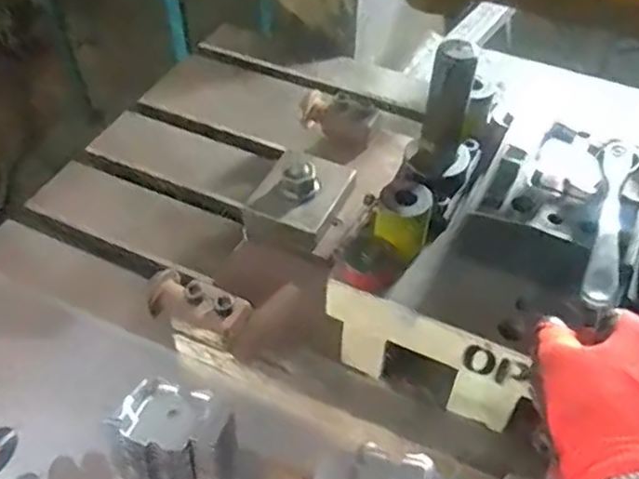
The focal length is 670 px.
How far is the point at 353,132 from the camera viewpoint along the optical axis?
74.8 cm

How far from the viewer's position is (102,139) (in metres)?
0.811

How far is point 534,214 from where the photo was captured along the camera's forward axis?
489 millimetres

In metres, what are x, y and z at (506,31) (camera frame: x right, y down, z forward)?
(0.399, -0.444, 1.455)

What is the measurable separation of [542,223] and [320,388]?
230mm

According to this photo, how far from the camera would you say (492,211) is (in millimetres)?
492

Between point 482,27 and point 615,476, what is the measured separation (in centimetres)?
114.4

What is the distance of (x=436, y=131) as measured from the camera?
539 millimetres

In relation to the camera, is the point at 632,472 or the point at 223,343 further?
the point at 223,343

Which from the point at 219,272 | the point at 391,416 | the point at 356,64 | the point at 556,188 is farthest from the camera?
the point at 356,64

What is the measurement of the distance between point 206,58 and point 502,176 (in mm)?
531

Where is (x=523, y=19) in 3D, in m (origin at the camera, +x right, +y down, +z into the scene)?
(0.441, -0.475, 1.474)

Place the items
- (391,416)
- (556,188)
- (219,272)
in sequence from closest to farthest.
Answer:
(556,188) < (391,416) < (219,272)

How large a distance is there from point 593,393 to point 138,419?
30.3 centimetres

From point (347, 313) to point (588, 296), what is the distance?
0.666 ft

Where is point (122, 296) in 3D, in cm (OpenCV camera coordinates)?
(-21.0, 6.1, 70.5)

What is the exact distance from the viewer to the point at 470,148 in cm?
58.1

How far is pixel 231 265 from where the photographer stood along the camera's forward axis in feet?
2.224

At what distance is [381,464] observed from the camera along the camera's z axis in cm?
45.7

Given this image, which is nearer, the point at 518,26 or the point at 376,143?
the point at 376,143

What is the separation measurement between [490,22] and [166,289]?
3.104ft

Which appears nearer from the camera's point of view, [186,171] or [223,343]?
[223,343]

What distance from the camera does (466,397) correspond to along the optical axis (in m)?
0.532
